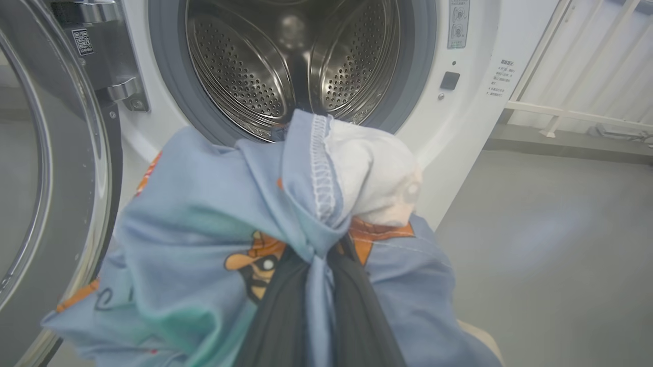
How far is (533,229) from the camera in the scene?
0.793 metres

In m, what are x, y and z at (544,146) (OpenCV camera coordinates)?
(1.159, -0.168, 1.262)

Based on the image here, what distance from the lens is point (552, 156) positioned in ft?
4.192

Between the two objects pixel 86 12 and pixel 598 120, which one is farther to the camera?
pixel 598 120

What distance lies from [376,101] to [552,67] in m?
1.331

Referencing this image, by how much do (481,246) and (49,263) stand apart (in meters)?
0.850

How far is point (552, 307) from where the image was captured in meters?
0.568

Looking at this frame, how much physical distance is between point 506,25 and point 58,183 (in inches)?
17.87

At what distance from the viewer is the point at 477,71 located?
1.033 feet

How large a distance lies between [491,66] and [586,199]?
1159 mm

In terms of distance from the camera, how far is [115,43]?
0.766 feet

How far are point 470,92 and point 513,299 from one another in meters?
0.541

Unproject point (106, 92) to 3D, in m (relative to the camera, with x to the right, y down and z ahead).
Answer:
(-0.210, -0.083, 0.232)

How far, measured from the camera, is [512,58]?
304 mm

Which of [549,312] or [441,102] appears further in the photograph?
[549,312]

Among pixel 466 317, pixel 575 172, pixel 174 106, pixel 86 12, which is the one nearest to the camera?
pixel 86 12

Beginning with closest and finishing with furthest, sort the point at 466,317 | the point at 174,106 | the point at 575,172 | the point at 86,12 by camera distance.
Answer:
the point at 86,12
the point at 174,106
the point at 466,317
the point at 575,172

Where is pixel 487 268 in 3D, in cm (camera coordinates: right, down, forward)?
(43.1, 23.9, 64.1)

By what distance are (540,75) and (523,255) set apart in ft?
3.260

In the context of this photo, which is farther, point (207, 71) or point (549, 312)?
point (549, 312)

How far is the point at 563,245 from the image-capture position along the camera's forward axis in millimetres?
749

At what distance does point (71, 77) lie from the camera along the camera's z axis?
0.431ft

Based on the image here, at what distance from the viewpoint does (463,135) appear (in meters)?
0.359
